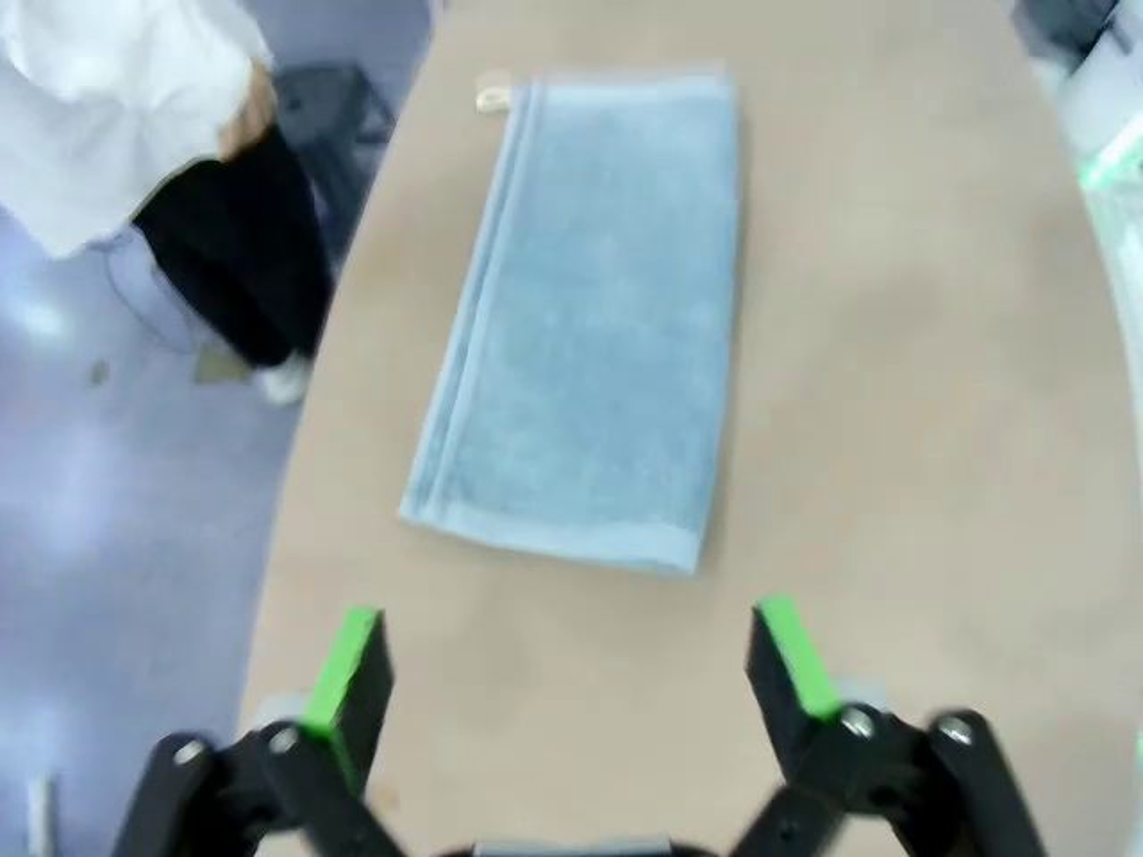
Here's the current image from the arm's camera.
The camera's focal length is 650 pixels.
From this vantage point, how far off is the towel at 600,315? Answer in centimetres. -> 40.1 cm
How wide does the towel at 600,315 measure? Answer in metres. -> 0.177 m
